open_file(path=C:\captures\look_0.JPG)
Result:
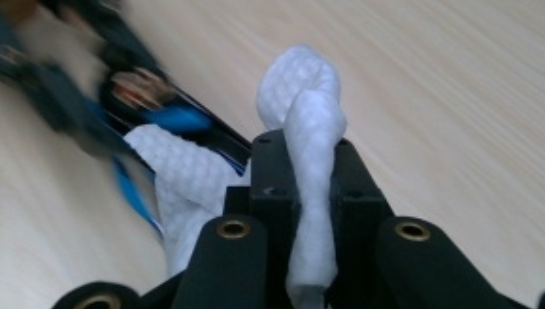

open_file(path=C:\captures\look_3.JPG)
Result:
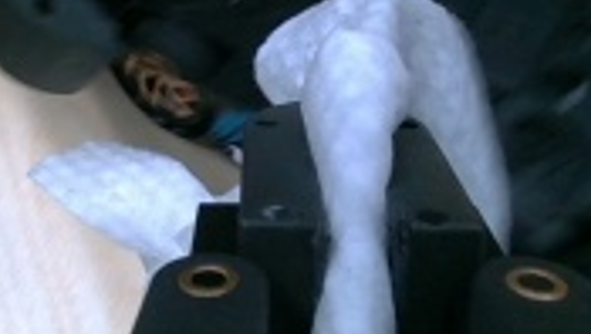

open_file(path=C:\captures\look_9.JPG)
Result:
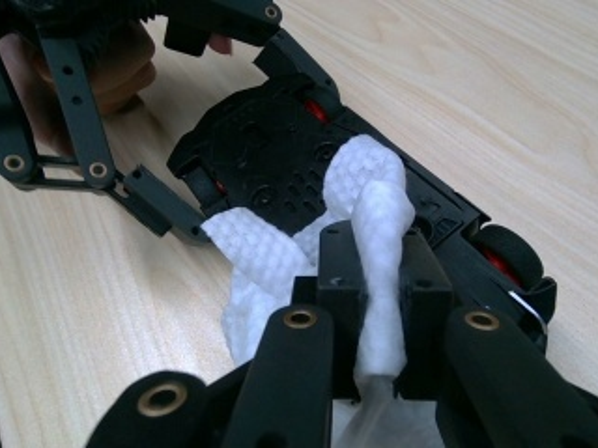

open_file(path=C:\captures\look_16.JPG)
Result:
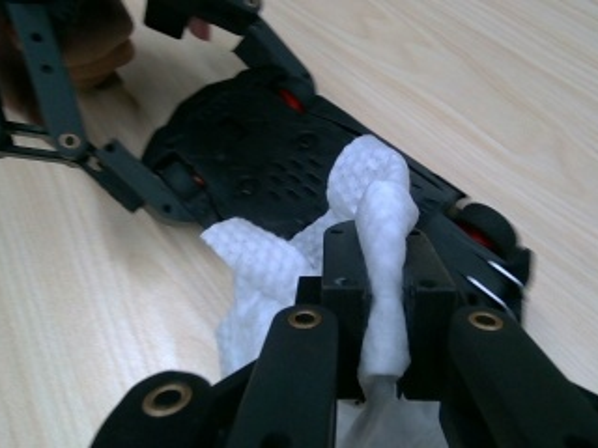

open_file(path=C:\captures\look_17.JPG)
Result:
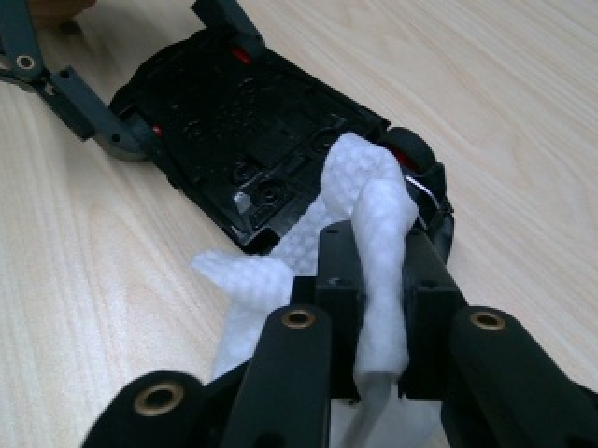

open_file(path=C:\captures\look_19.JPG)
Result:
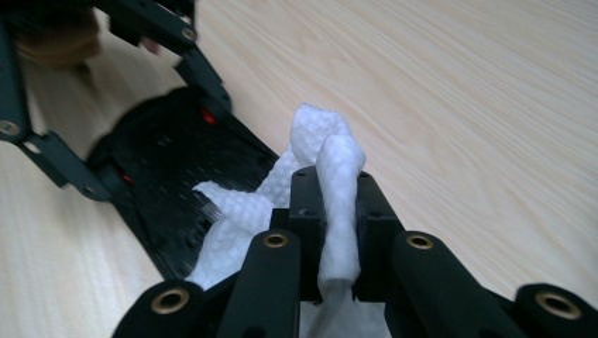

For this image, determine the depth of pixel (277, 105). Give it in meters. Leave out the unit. 0.21
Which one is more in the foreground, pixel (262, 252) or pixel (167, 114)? pixel (262, 252)
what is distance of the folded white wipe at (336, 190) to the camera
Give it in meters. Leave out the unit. 0.08
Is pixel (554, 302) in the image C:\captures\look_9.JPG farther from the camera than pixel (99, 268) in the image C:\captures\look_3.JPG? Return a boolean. False
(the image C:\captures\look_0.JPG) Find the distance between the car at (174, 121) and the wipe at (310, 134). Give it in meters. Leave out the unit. 0.08
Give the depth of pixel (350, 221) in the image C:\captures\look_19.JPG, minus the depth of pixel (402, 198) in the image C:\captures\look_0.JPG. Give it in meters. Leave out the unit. -0.12
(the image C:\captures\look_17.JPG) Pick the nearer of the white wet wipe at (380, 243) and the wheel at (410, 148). white wet wipe
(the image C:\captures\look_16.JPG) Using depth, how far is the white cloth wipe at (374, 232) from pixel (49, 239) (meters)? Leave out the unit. 0.15
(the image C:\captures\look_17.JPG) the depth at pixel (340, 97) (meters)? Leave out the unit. 0.15
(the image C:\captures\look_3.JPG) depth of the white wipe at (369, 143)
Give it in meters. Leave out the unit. 0.08
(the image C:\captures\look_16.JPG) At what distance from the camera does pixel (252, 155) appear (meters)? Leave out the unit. 0.16
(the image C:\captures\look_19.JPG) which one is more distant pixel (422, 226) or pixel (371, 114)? pixel (371, 114)
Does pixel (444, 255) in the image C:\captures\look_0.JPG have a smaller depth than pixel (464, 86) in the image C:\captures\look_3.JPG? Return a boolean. True
